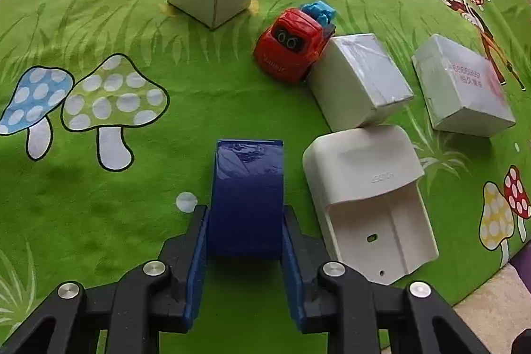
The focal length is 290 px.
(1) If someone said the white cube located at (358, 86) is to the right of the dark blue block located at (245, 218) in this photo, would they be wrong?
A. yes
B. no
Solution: B. no
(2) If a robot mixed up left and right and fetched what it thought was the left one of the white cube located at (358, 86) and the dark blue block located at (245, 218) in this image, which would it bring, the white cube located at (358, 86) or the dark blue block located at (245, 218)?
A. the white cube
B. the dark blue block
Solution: A. the white cube
